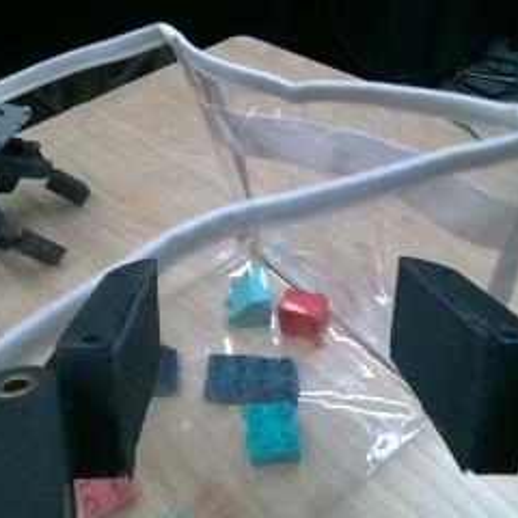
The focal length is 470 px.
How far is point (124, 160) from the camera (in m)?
0.517
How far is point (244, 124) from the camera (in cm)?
24.9
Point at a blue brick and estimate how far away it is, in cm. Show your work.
Position in the image: (249, 378)
Endpoints: (206, 377), (297, 380)
Apparent span = √((297 - 206)² + (380 - 377)²) = 91 px
Physical span ≈ 6.0 cm
Depth = focal length · physical span / apparent span = 470 · 6.0 / 91 = 31.0 cm
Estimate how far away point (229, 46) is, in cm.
69.1
